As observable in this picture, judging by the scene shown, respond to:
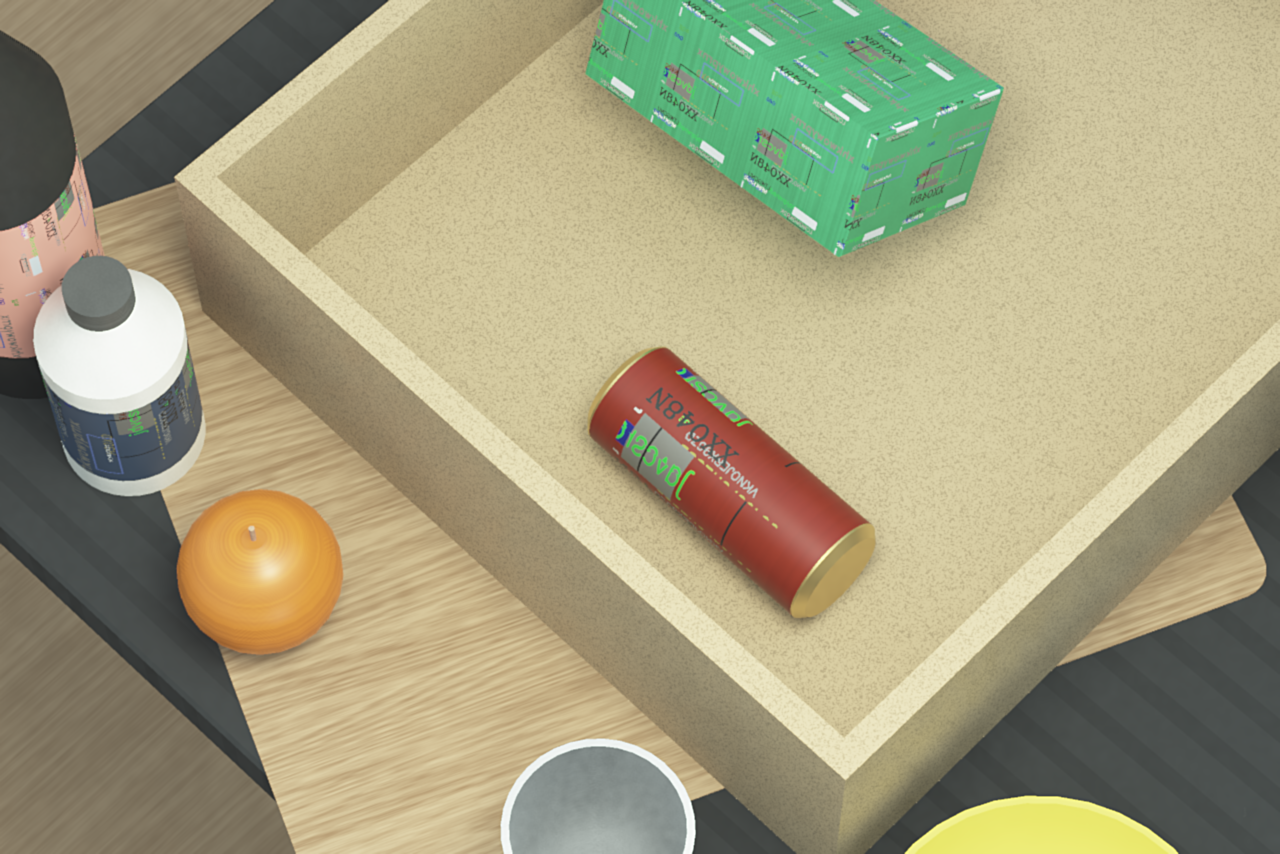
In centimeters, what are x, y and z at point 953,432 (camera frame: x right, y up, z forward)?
(14.2, -0.2, 172.7)

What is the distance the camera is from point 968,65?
169.1 cm

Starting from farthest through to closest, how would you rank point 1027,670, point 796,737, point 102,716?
point 102,716, point 1027,670, point 796,737

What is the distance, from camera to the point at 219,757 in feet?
7.88

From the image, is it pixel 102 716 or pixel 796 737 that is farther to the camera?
pixel 102 716

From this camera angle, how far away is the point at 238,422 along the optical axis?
5.682 ft

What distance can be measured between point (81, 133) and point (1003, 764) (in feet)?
3.79

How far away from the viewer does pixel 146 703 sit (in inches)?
95.29

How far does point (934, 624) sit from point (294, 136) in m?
0.36

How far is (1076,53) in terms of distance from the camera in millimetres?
1820

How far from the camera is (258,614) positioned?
5.346ft

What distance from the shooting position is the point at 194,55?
264.5 cm

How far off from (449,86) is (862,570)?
0.30m

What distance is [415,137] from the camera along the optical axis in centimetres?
177.5

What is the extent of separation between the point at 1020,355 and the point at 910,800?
0.23m

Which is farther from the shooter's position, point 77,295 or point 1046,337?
point 1046,337

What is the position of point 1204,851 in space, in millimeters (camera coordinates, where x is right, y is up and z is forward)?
(243, -183, 1637)
